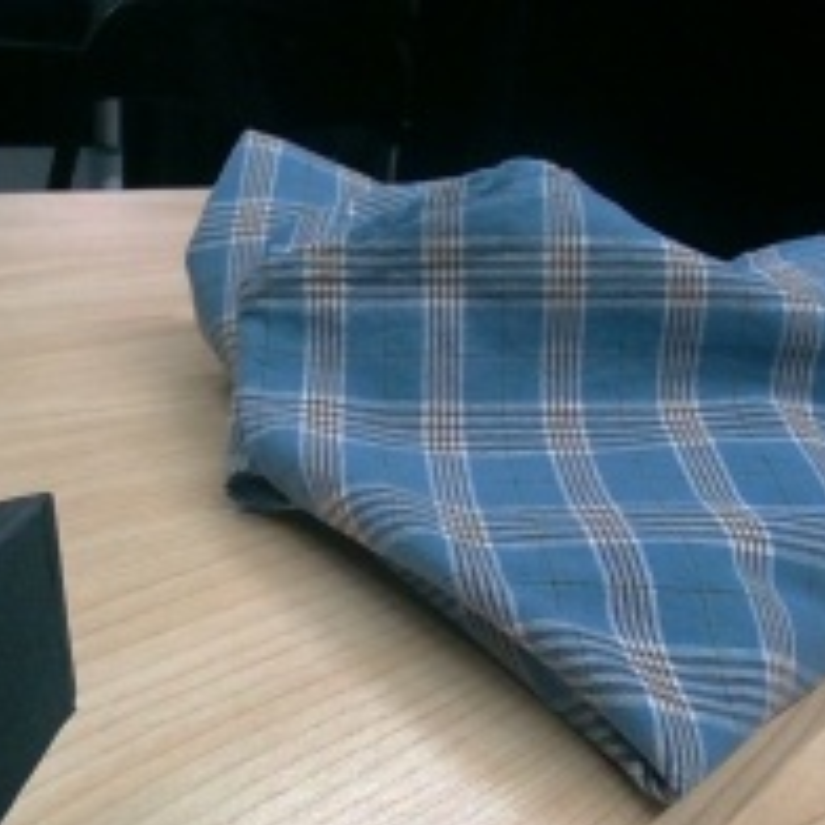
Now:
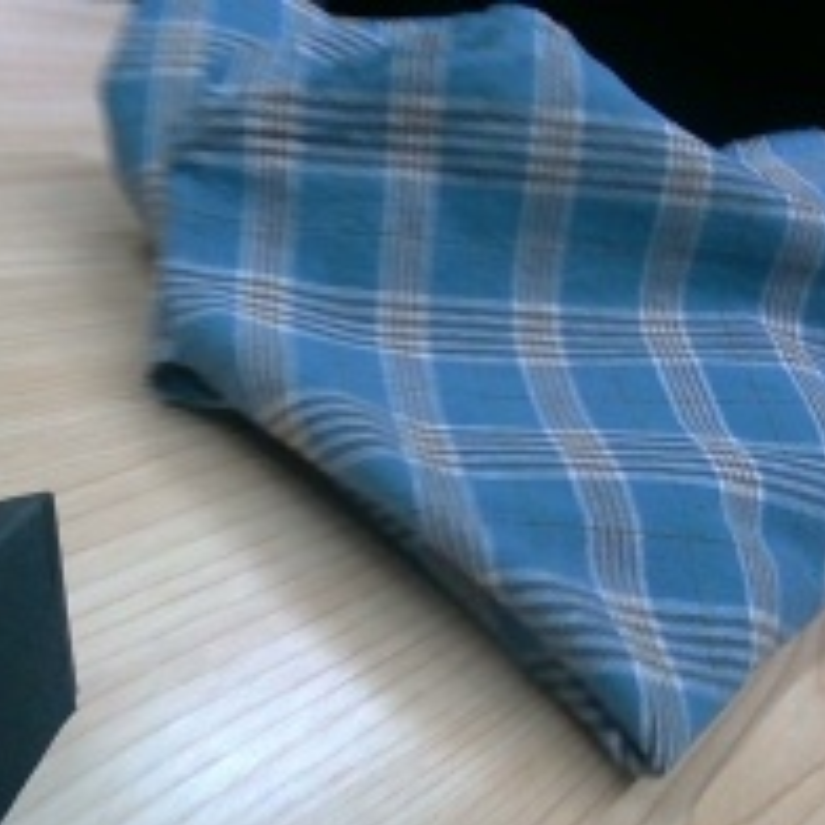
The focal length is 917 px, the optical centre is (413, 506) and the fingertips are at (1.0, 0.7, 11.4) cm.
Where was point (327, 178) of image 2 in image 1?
[372, 312]
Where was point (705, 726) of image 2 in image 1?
[724, 756]
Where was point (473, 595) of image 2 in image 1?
[506, 649]
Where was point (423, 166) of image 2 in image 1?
[453, 295]
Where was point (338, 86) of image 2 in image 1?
[378, 236]
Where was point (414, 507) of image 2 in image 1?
[449, 573]
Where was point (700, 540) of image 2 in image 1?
[713, 592]
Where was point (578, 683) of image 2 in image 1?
[603, 721]
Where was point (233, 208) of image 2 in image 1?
[295, 343]
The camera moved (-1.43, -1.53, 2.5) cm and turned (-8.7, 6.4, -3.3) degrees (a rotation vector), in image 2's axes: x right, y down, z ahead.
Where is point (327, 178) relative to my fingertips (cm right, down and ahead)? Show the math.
In image 1: (372, 312)
Lens distortion: small
Without the rotation = (372, 312) rotated by (8.7, -6.4, 3.3) degrees = (280, 152)
Shift in x = 280 - 327 = -47 px
Pixels from centre = 280 - 413 = -133 px
Depth = (focal length * move right - pixels from centre * move ahead) / shift = (917 * (-1.43) - (-133) * 2.5) / (-47) = (-1311.31 - (-332.5)) / (-47) = -978.81 / (-47) = 20.8 cm
Right of the camera = (x - centre x) * depth / focal length = (327 - 413) * 20.8 / 917 = -2.0 cm
Down from the camera = (y - centre y) * depth / focal length = (178 - 506) * 20.8 / 917 = -7.4 cm
From the fingertips = (right, down, depth) - fingertips = (-2.0, -7.4, 20.8) - (1.0, 0.7, 11.4) = (-3.0, -8.1, 9.4) cm
Would closing now pinch that exact spot? no
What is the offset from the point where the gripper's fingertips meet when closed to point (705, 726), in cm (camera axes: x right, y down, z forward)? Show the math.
In image 1: (724, 756)
Lens distortion: small
Without the rotation = (724, 756) rotated by (8.7, -6.4, 3.3) degrees = (596, 620)
Shift in x = 596 - 705 = -109 px
Pixels from centre = 596 - 413 = 183 px
Depth = (focal length * move right - pixels from centre * move ahead) / shift = (917 * (-1.43) - 183 * 2.5) / (-109) = (-1311.31 - 457.5) / (-109) = -1768.81 / (-109) = 16.2 cm
Right of the camera = (x - centre x) * depth / focal length = (705 - 413) * 16.2 / 917 = 5.2 cm
Down from the camera = (y - centre y) * depth / focal length = (726 - 506) * 16.2 / 917 = 3.9 cm
From the fingertips = (right, down, depth) - fingertips = (5.2, 3.9, 16.2) - (1.0, 0.7, 11.4) = (4.2, 3.2, 4.8) cm
Would closing now pinch that exact spot? no
